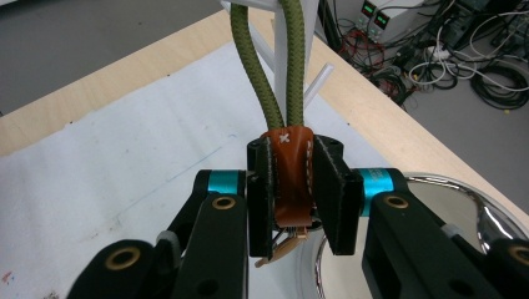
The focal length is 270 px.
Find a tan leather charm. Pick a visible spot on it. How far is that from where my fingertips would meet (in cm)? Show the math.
Where the fingertips would meet: at (286, 164), depth ≈ 11.2 cm
Tan leather charm: at (291, 138), depth ≈ 9.7 cm
Forward = object depth - fingertip depth = 9.7 - 11.2 = -1.5 cm
Right of the fingertips ≈ 0.1 cm
Down from the fingertips ≈ -1.0 cm
Total distance = √(forward² + right² + down²) = √((-1.5)² + 0.1² + (-1.0)²) = 1.8 cm
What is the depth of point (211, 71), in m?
0.352
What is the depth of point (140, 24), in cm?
131.5
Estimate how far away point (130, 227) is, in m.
0.264
